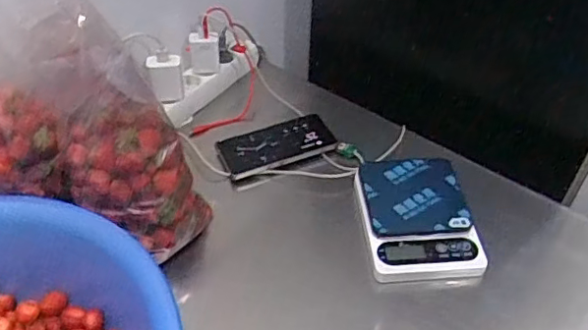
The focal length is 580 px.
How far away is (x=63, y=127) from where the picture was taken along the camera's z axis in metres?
0.606

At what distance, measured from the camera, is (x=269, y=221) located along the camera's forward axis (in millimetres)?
805

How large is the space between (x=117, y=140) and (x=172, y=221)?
0.111m

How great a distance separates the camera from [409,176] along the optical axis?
779 millimetres

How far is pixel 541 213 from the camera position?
0.780 meters

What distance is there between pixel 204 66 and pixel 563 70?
528 mm

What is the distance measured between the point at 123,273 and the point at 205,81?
406 mm

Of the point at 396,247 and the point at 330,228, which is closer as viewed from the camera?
the point at 396,247

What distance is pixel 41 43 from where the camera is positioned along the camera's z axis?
0.628 metres

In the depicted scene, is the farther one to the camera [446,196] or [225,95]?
[225,95]

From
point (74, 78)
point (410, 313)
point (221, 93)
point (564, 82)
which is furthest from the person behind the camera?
point (221, 93)

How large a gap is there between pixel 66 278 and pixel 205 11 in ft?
1.447

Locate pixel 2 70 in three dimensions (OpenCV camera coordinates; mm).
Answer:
(-322, -105, 641)

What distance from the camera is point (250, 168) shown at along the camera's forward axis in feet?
2.686

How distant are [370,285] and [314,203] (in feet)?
0.490

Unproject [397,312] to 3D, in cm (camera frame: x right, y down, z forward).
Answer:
(12.5, 17.9, 70.1)

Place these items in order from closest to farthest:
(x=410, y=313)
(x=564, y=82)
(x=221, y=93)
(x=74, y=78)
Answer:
(x=74, y=78) < (x=410, y=313) < (x=564, y=82) < (x=221, y=93)

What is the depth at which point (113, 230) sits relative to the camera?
59.4cm

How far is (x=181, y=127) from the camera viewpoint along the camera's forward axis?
2.939 feet

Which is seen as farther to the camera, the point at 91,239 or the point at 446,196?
the point at 446,196

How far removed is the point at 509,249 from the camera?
737mm

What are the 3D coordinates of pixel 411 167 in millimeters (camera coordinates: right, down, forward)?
(160, 3, 788)

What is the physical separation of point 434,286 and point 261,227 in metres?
0.241
